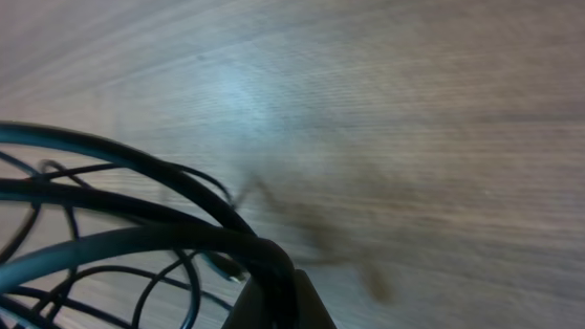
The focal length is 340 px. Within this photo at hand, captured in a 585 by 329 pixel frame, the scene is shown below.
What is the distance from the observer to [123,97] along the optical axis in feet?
0.949

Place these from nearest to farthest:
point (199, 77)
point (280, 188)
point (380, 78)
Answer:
point (380, 78), point (280, 188), point (199, 77)

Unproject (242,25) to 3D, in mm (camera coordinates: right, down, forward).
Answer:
(-33, -91, 221)

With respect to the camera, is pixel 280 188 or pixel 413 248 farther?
pixel 280 188

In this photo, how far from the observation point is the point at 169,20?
25.7cm

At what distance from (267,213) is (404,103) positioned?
0.103 metres

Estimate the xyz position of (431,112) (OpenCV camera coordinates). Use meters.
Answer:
(0.066, -0.025, 0.164)

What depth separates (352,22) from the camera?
0.600ft

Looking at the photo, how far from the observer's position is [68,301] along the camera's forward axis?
1.134 feet

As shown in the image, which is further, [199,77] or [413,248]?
[199,77]

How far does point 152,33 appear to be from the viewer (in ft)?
0.876

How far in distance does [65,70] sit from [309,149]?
29.5 cm

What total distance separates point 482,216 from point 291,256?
105mm

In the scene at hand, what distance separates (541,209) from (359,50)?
0.364ft

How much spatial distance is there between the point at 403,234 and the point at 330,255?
4.3cm

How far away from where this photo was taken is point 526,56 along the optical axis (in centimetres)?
14.5

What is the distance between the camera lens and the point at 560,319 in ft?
0.466

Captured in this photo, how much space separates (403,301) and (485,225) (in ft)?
0.181

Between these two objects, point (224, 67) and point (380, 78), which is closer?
point (380, 78)

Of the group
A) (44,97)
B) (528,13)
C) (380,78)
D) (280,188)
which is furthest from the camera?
(44,97)

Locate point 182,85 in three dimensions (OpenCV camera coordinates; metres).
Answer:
(-0.082, -0.059, 0.251)

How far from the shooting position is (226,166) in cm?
23.1

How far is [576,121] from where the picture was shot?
13.8cm
